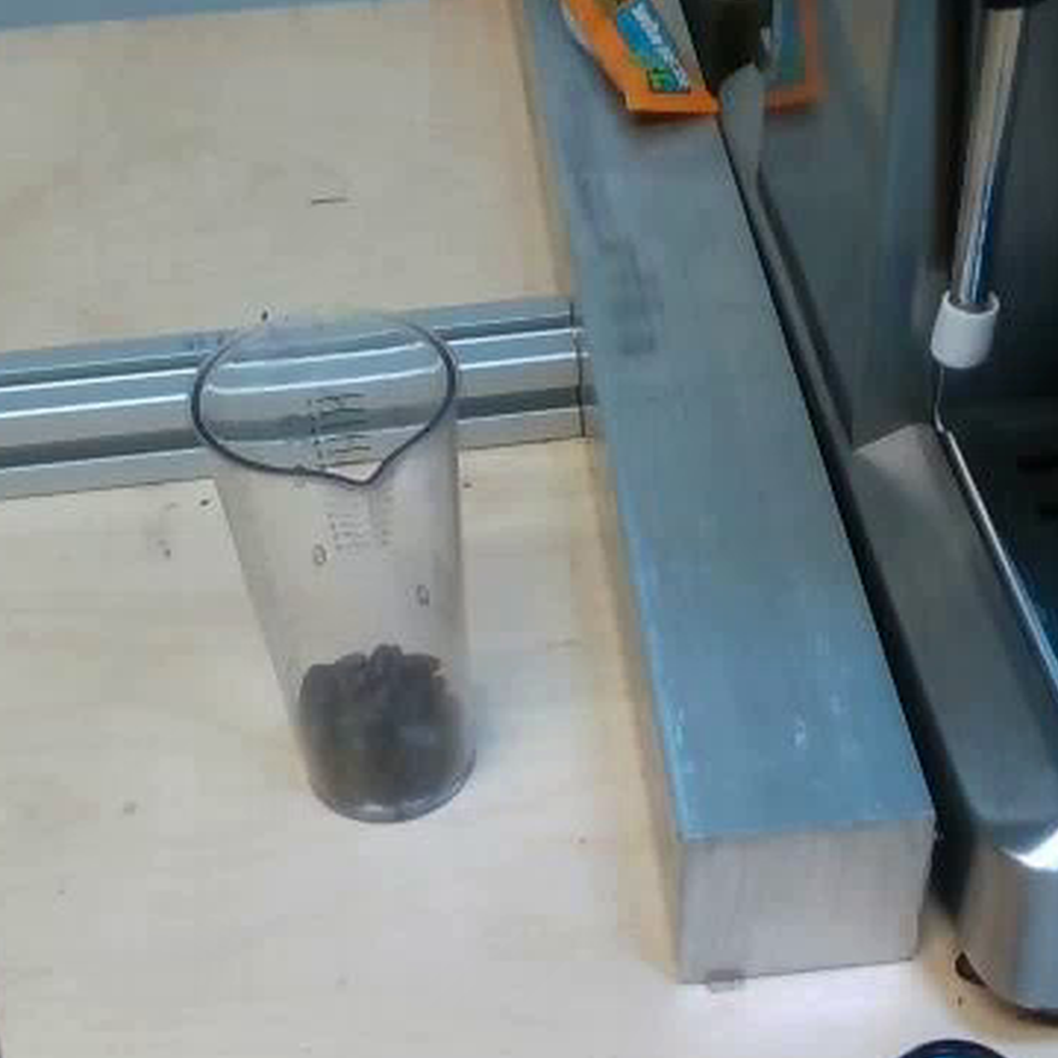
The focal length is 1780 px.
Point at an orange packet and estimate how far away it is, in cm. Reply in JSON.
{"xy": [612, 13], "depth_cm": 54.7}
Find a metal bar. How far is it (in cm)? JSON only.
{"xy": [89, 415], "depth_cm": 47.9}
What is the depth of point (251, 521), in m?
0.344
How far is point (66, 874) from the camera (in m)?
0.408
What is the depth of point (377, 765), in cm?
39.8
